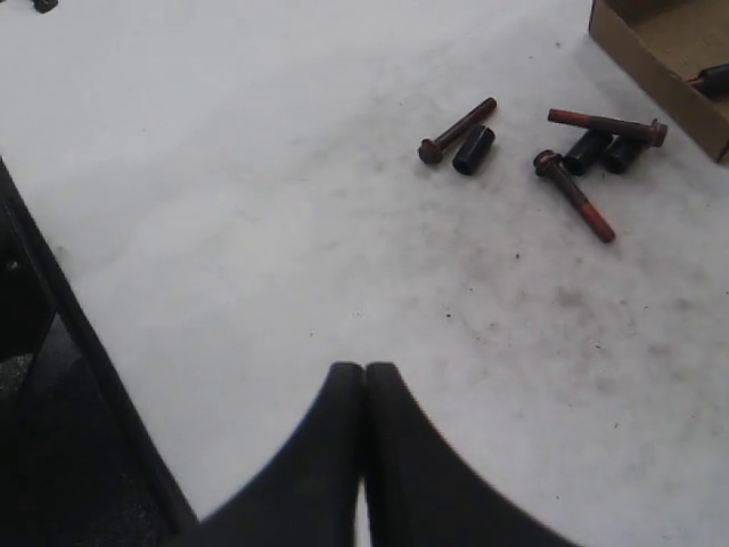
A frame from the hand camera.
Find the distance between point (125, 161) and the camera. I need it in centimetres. 47.1 cm
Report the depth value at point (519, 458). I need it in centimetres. 31.4 cm
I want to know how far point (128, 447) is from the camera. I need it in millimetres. 350 mm
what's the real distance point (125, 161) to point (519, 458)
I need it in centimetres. 37.9 cm
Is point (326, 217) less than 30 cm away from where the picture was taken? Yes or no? no
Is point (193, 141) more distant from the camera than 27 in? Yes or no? no
